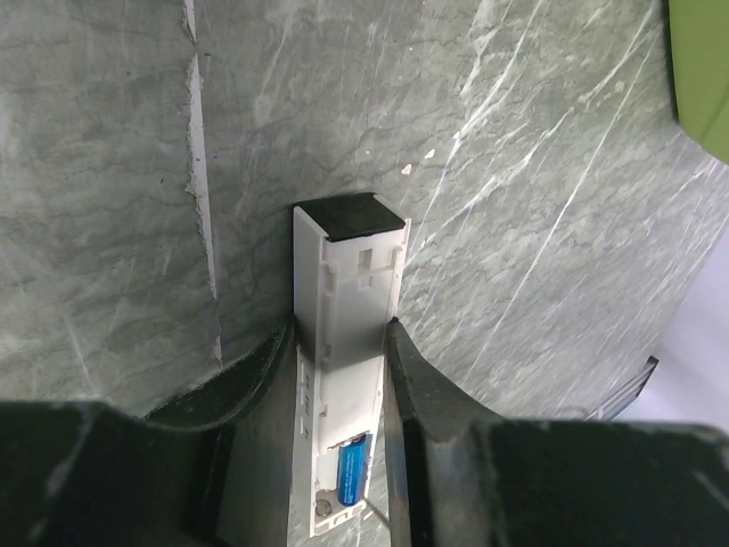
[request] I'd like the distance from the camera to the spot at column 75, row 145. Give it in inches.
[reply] 3.5
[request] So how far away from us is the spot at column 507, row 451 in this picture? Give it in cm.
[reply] 3.2
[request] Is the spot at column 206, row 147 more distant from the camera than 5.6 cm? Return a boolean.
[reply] True
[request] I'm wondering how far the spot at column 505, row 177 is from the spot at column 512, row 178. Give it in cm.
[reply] 0.6
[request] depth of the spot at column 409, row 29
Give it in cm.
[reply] 12.4
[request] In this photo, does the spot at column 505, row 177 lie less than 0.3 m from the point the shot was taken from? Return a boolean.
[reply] True
